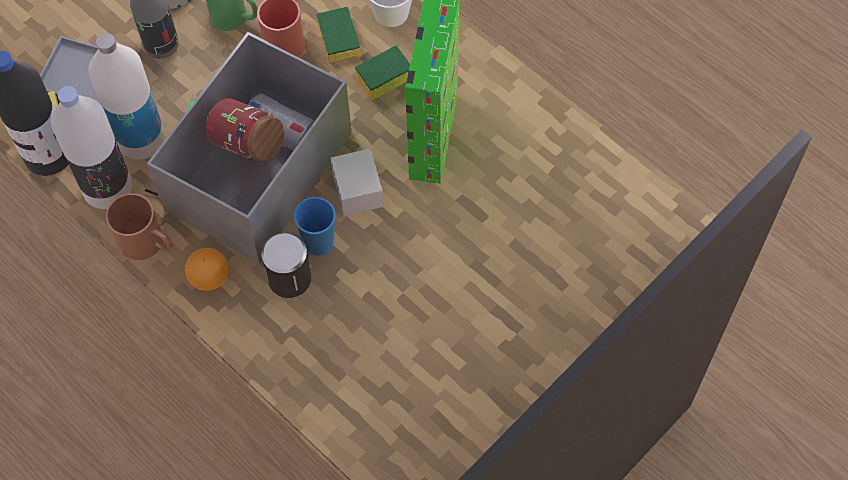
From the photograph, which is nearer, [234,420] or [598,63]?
[234,420]

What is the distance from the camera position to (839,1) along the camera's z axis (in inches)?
147.85

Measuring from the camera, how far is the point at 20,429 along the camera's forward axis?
327.5 centimetres

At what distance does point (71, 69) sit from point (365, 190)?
0.62 metres

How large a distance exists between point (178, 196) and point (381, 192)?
344 millimetres

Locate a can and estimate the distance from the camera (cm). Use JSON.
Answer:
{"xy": [286, 265], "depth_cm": 241.2}

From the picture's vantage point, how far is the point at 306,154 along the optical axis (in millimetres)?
2489

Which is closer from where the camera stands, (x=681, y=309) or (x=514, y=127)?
(x=681, y=309)

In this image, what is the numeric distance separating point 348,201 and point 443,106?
0.25m

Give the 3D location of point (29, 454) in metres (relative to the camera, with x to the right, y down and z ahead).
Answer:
(-0.868, 0.472, 3.249)

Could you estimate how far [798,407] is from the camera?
3280 millimetres

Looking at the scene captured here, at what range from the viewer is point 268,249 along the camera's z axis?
2.42m

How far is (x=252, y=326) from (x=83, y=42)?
0.65 m

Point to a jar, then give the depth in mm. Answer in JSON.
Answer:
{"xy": [244, 130], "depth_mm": 2431}

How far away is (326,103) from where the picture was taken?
8.515ft

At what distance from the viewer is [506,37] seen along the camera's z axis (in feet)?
12.20

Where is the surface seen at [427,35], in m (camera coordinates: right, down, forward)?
(0.006, -0.329, 2.372)

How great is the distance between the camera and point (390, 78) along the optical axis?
2651mm

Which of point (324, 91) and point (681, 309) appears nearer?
point (681, 309)
